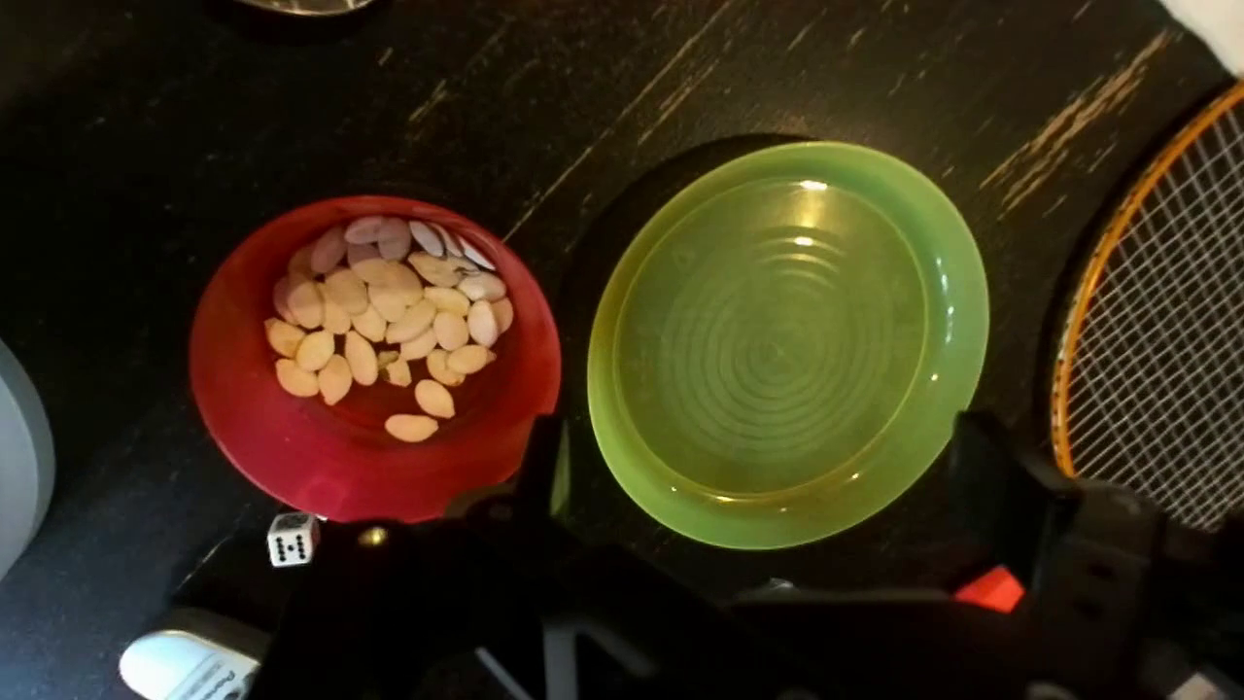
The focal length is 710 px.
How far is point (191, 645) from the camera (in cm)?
28.8
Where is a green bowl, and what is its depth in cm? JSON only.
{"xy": [777, 351], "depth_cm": 32.4}
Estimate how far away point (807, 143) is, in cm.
28.1
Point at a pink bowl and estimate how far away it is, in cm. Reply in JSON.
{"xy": [331, 476], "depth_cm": 28.3}
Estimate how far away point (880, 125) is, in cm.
30.2
